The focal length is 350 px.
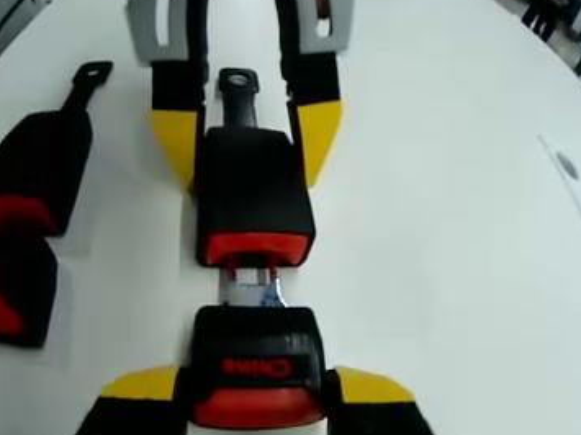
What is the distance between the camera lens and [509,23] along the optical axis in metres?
0.70

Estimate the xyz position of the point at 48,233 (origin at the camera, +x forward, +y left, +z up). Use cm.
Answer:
(13.1, 11.1, -0.7)

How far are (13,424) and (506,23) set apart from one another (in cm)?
111.1

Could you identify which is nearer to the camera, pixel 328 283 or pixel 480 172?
pixel 328 283

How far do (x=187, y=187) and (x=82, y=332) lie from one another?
85mm

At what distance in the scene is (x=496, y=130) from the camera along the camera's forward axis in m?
0.30

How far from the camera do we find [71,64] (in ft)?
0.71

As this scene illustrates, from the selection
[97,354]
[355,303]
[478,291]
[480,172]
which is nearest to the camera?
[97,354]

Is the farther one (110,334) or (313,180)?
(313,180)

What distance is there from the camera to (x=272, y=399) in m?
0.10

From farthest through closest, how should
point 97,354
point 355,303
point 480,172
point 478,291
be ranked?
point 480,172 → point 478,291 → point 355,303 → point 97,354

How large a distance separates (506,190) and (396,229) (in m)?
0.13

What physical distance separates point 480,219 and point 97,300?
0.774ft

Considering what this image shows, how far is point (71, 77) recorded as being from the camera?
0.21 metres

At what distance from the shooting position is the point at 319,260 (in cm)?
16.9

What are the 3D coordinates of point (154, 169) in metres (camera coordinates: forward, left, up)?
(0.177, 0.074, 0.027)

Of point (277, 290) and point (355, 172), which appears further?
point (355, 172)

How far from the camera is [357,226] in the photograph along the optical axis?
0.19 meters

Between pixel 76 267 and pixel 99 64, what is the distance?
163 mm

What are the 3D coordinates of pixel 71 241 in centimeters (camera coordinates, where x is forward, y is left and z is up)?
(14.2, 10.5, -1.2)

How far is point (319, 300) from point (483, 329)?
0.10 m

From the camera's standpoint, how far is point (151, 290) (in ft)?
0.46

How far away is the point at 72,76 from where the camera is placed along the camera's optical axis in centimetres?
20.8
